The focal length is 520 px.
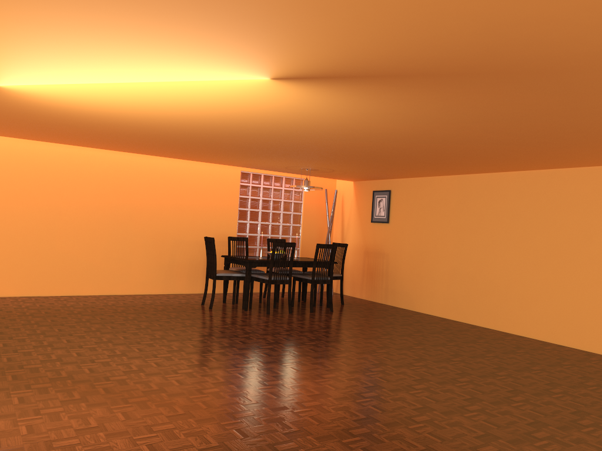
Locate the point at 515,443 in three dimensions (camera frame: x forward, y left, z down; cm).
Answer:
(251, -103, 105)

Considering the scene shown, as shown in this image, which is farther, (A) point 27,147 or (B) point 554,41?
(A) point 27,147

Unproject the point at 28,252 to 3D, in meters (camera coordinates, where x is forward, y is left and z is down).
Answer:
(5.88, 3.07, 0.31)

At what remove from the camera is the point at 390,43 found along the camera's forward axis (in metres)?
2.04

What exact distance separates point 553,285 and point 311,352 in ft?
8.64

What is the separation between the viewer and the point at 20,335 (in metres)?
4.06

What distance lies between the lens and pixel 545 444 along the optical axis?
253 cm

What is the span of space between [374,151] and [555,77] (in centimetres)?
251

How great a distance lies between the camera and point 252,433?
2430 mm

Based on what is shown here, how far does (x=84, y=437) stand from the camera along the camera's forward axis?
227 centimetres

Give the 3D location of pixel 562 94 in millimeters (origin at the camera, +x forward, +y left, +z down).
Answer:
(2574, -1293, -649)

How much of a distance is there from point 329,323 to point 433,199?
86.8 inches

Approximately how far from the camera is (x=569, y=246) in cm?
501

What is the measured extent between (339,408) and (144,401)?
3.44 ft

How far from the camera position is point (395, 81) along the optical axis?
2.55 m

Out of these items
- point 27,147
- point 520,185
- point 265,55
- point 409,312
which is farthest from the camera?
point 409,312

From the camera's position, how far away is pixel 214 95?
3.05 m

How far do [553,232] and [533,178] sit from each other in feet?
1.99

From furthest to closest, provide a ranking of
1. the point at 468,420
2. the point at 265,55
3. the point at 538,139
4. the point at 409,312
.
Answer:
the point at 409,312 → the point at 538,139 → the point at 468,420 → the point at 265,55

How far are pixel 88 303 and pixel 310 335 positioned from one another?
2.56 metres

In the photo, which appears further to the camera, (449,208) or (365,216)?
(365,216)

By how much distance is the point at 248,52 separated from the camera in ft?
7.37
